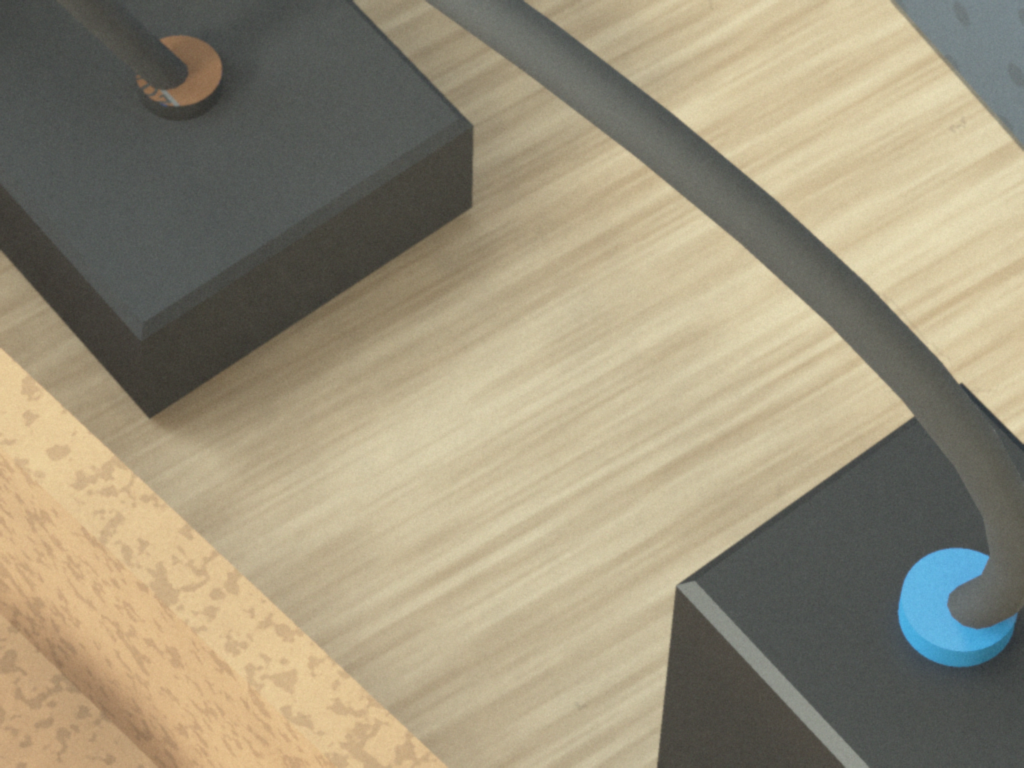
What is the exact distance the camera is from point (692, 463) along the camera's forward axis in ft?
2.637

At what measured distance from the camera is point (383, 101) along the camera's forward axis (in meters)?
0.807

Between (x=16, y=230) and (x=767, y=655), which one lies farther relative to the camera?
(x=16, y=230)

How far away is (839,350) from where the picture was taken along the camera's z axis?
0.818 m

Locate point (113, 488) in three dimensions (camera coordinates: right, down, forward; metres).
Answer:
(-0.067, 0.018, 0.712)

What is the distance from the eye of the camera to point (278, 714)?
2.269 ft

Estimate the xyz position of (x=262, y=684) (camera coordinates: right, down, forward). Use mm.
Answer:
(-41, 49, 693)

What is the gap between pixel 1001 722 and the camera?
64.0 centimetres

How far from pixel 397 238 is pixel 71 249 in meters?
0.067

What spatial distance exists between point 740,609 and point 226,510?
0.565ft

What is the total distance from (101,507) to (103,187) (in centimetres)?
10.4

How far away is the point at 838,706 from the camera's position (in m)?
0.641

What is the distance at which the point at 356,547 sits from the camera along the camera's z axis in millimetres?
793

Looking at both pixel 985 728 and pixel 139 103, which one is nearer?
pixel 985 728

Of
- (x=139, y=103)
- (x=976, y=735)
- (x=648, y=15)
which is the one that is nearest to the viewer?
(x=976, y=735)

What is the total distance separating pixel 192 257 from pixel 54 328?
4.3cm

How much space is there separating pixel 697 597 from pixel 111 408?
19.1 centimetres

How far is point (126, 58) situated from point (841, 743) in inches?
8.91

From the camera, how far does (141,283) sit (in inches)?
30.90

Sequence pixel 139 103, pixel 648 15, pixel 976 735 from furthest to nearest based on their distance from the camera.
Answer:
pixel 648 15, pixel 139 103, pixel 976 735

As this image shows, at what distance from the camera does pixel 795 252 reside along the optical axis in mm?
581

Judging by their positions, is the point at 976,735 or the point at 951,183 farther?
the point at 951,183

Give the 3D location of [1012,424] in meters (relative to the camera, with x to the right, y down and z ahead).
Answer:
(0.096, 0.008, 0.809)
